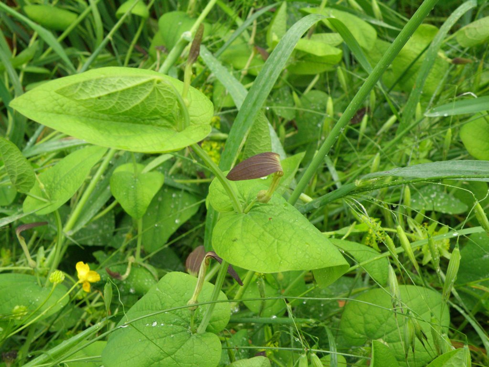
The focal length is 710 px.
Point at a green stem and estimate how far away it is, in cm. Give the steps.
Location: (88, 192)
Edge pixels: (64, 232), (112, 148)
Size in the image = √((112 − 64)² + (232 − 148)²) = 97 px
Real size ≈ 4.7 cm
Depth = focal length × real size / size in the image = 710 × 4.7 / 97 = 34.4 cm
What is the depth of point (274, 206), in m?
0.239
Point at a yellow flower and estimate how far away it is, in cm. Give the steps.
Location: (86, 275)
Edge pixels: (79, 261), (89, 291)
Size in the image = √((89 − 79)² + (291 − 261)²) = 32 px
Real size ≈ 1.3 cm
Depth = focal length × real size / size in the image = 710 × 1.3 / 32 = 28.8 cm
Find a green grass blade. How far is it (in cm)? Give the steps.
Location: (263, 89)
Edge pixels: (219, 165), (311, 14)
Size in the image = √((311 − 219)² + (165 − 14)²) = 177 px
Real size ≈ 7.3 cm
Depth = focal length × real size / size in the image = 710 × 7.3 / 177 = 29.3 cm
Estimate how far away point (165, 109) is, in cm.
20.6
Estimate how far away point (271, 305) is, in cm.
28.5
